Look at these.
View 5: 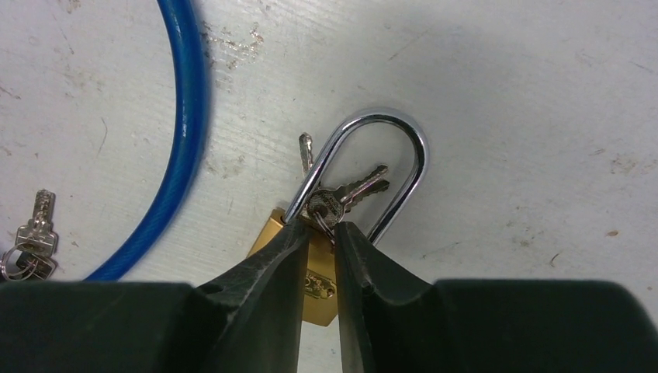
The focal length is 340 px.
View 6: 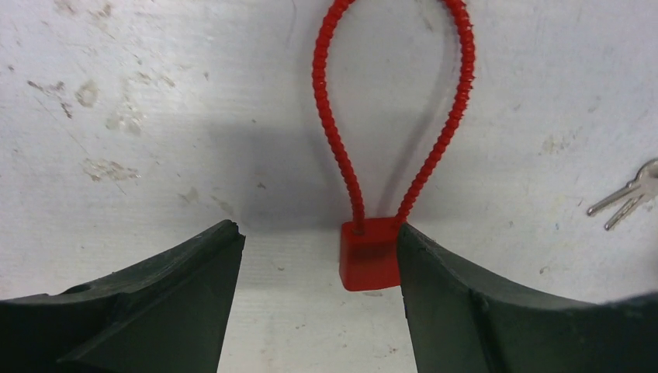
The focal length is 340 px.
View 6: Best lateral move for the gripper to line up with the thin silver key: right.
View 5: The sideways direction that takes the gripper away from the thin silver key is right.
